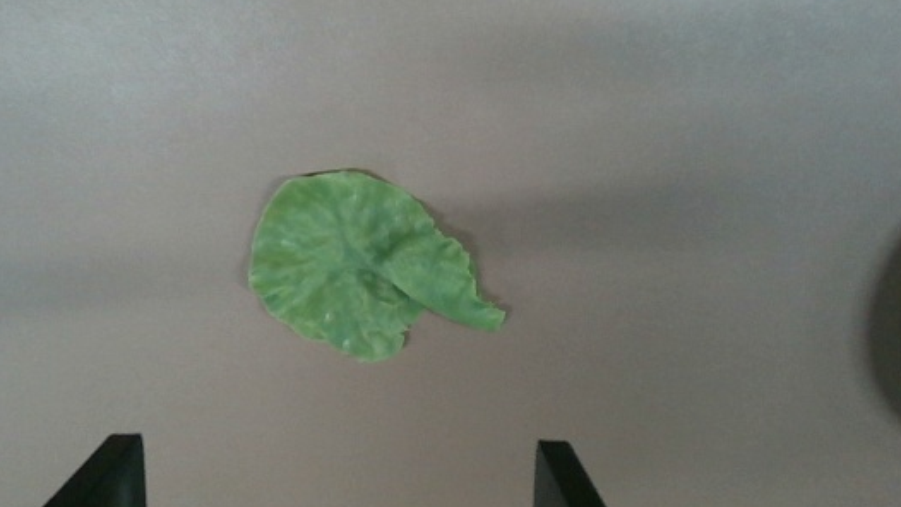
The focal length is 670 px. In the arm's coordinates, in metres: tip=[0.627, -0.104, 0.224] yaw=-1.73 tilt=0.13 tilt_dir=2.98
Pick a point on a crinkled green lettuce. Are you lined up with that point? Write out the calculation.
Crinkled green lettuce: pixel (358, 266)
Going straight down, the gripper lands at: (363, 248)
Offset right in the image ≈ -0.003 m
Offset up in the image ≈ -0.012 m
Image right, in the arm's axes = (cos(yaw), sin(yaw)) = (cos(-1.73), sin(-1.73)) = (-0.159, -0.987)
Image up, in the arm's axes = (-sin(yaw), cos(yaw)) = (0.987, -0.159)
Move = offset right × image right + offset up × image up = -0.003 × (-0.159, -0.987) + (-0.012) × (0.987, -0.159) = (-0.011, 0.005) m
Goal = tip + move = (0.627, -0.104) + (-0.011, 0.005) = (0.616, -0.099) m
Distance to move = √((-0.011)² + 0.005²) = 0.012 m
Lined up (within 0.02 m)? 0.012 < 0.02, so yes
